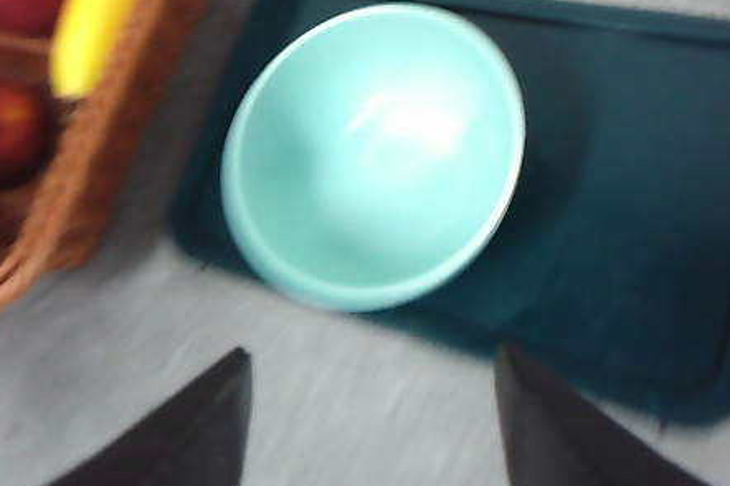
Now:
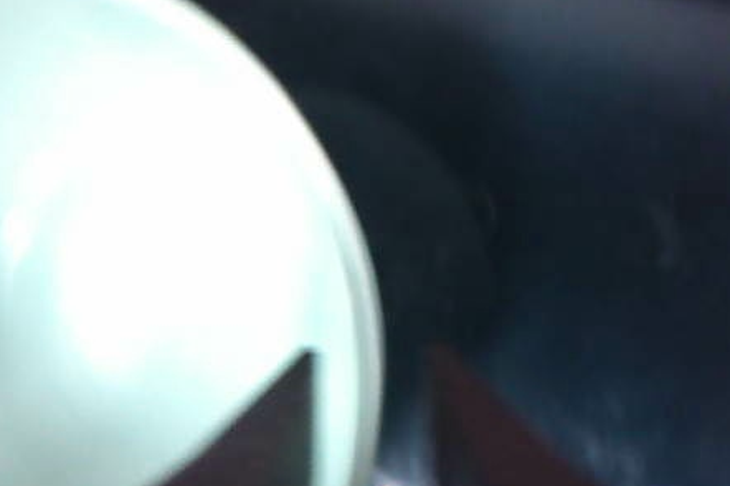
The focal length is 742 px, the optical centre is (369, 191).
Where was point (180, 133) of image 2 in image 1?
[429, 94]
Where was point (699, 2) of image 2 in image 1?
[664, 44]
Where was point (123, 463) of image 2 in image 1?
[392, 245]
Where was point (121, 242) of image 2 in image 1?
[392, 151]
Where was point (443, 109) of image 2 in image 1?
[547, 93]
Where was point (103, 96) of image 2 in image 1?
[400, 76]
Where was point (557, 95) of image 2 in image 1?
[601, 84]
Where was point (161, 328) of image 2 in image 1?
[409, 189]
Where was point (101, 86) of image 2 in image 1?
[401, 70]
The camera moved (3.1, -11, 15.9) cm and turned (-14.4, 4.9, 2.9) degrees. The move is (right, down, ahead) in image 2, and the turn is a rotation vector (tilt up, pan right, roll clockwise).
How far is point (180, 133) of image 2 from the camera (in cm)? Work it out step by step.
In image 1: (429, 94)
Lens distortion: small
Without the rotation = (429, 94) rotated by (14.4, -4.9, -2.9) degrees = (357, -107)
Shift in y = -107 − 133 = -240 px
Pixels from centre = -107 − 191 = -298 px
Depth = (focal length × move down − pixels from centre × move ahead) / shift = (742 × (-11) − (-298) × 15.9) / (-240) = (-8162 − (-4738.2)) / (-240) = -3423.8 / (-240) = 14.3 cm
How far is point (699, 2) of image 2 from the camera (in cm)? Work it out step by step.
In image 1: (664, 44)
Lens distortion: small
Without the rotation = (664, 44) rotated by (14.4, -4.9, -2.9) degrees = (602, -171)
Shift in y = -171 − 2 = -173 px
Pixels from centre = -171 − 191 = -362 px
Depth = (focal length × move down − pixels from centre × move ahead) / shift = (742 × (-11) − (-362) × 15.9) / (-173) = (-8162 − (-5755.8)) / (-173) = -2406.2 / (-173) = 13.9 cm
